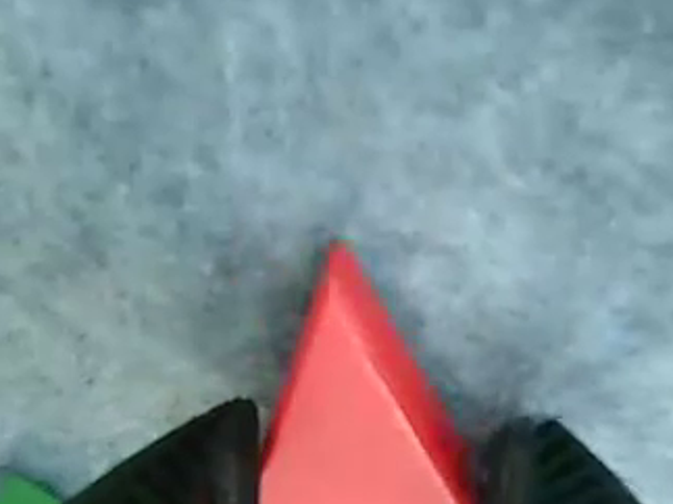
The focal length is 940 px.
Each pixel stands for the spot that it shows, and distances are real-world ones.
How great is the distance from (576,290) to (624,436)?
2.2 centimetres

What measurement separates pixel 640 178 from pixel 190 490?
0.058 metres

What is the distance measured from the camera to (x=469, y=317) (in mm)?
110

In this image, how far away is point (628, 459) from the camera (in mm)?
117

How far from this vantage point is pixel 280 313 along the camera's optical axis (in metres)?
0.114

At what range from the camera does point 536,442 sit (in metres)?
0.110

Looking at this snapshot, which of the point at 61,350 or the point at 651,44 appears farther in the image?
the point at 61,350

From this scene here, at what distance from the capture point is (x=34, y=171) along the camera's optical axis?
0.109 metres

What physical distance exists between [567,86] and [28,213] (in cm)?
6.4

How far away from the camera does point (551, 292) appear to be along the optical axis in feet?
0.349

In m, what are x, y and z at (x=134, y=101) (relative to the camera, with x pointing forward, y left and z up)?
(0.102, 0.022, 0.017)

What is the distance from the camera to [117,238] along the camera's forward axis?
0.112m

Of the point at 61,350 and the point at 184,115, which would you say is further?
the point at 61,350

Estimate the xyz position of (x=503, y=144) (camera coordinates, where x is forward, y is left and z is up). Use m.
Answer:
(0.098, -0.017, 0.011)

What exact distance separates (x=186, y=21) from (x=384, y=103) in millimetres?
22

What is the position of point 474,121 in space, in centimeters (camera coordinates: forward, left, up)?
(9.7, -1.4, 1.3)

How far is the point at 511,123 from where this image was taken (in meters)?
0.096

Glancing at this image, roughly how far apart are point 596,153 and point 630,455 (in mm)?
42

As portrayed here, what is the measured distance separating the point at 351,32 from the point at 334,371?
0.119ft

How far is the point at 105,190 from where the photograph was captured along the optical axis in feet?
0.358
